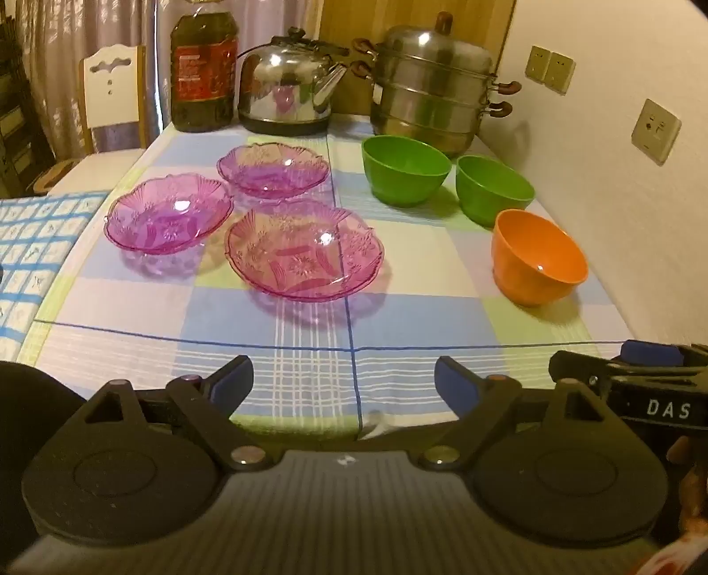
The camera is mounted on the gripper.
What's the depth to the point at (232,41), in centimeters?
55.0
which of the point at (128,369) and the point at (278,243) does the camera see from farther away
point at (278,243)
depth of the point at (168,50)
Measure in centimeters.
121.1
